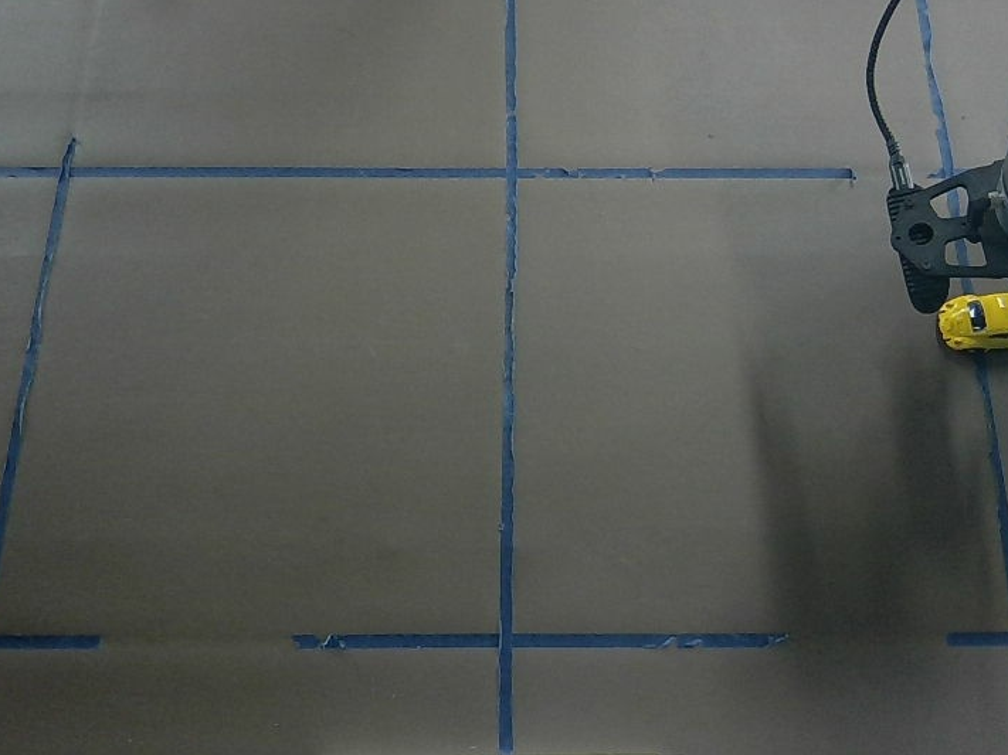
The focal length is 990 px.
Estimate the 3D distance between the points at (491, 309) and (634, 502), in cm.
20.1
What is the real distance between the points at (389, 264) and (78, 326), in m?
0.27
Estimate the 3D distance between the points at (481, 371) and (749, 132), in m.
0.33
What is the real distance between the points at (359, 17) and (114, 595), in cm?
55.6
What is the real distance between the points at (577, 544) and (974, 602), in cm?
31.0
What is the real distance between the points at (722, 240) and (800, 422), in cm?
17.3
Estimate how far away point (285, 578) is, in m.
0.77
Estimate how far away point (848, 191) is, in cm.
89.4
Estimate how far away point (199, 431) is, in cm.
81.5
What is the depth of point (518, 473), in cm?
80.0
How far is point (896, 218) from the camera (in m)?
0.65
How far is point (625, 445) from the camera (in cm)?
81.1
